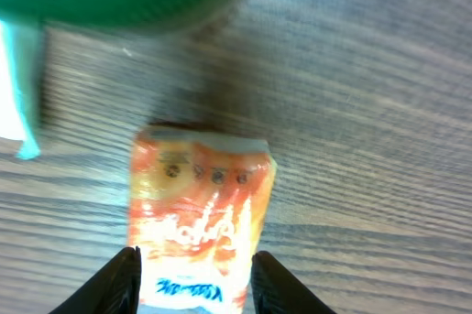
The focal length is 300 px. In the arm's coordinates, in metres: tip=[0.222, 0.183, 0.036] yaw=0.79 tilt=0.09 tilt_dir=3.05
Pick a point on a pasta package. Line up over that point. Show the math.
Pasta package: pixel (203, 173)
Going straight down, the gripper lands at: (198, 237)
Error right in the picture ≈ 0.002 m
Error up in the picture ≈ 0.023 m
Picture right, in the arm's axes = (cos(yaw), sin(yaw)) = (cos(0.79), sin(0.79)) = (0.704, 0.710)
Picture up, in the arm's axes = (-sin(yaw), cos(yaw)) = (-0.710, 0.704)
Move = error right · picture right + error up · picture up = 0.002 · (0.704, 0.710) + 0.023 · (-0.710, 0.704) = (-0.015, 0.018) m
Target = tip + move = (0.222, 0.183) + (-0.015, 0.018) = (0.207, 0.201) m
Length of the move = √((-0.015)² + 0.018²) = 0.023 m
Lined up to begin with (within 0.02 m)? 0.023 ≥ 0.02, so no
